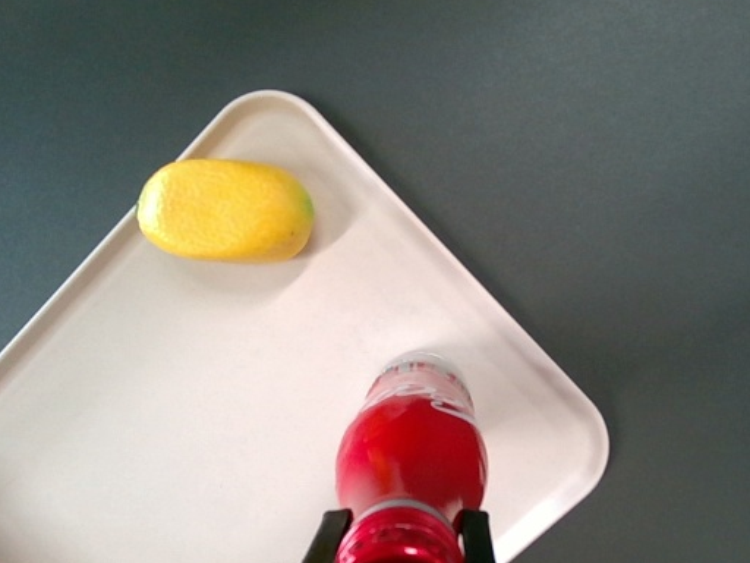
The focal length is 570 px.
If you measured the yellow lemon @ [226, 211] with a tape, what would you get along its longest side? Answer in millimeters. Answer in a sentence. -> Measured end to end, the yellow lemon @ [226, 211] is approximately 80 mm.
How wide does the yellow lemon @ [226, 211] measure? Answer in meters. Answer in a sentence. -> The estimated width of the yellow lemon @ [226, 211] is 0.045 m.
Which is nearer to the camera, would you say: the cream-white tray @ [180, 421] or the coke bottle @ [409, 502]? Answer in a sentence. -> Between the cream-white tray @ [180, 421] and the coke bottle @ [409, 502], the lens is nearest to the coke bottle.
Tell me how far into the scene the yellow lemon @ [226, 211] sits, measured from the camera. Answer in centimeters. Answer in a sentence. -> The yellow lemon @ [226, 211] sits 25.2 cm from the camera.
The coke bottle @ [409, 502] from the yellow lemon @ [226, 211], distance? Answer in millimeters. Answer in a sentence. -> distance from the coke bottle @ [409, 502] to the yellow lemon @ [226, 211] is roughly 181 mm
